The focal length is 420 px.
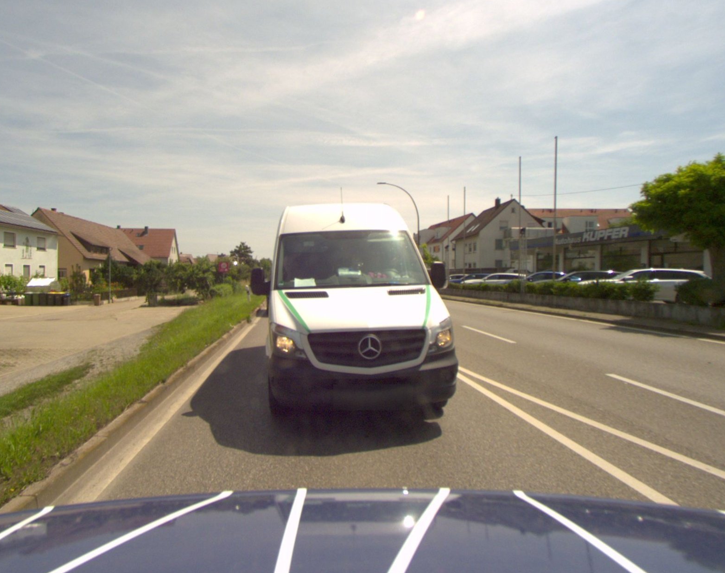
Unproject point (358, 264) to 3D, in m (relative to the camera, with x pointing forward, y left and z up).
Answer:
(6.27, 0.12, 0.32)

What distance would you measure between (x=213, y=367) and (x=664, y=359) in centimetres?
816

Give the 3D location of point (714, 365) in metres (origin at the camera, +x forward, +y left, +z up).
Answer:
(8.15, -5.82, -1.32)

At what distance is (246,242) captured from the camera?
7536 cm

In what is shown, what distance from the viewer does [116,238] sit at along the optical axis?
201 feet

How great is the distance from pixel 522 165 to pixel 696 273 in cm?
833

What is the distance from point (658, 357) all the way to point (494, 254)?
53412mm

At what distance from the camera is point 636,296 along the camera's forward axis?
46.6ft

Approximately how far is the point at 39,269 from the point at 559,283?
43.2 meters

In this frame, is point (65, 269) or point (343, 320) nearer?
point (343, 320)

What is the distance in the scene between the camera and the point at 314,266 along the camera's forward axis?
6098mm

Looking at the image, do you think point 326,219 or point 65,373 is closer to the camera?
point 326,219

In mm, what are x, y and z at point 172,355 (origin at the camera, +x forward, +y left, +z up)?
(7647, 3687, -1313)

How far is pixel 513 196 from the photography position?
62854mm

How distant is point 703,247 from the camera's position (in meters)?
12.6

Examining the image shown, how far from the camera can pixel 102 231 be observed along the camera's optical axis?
57719mm

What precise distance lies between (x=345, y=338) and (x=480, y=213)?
231 feet

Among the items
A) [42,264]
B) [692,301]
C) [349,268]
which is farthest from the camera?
[42,264]

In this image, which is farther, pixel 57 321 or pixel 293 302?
pixel 57 321

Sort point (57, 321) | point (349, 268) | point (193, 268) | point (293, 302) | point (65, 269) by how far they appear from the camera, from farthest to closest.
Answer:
point (65, 269) > point (193, 268) > point (57, 321) > point (349, 268) > point (293, 302)

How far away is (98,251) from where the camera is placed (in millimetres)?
49287

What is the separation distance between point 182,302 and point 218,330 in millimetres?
22516

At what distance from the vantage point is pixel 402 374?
396 centimetres
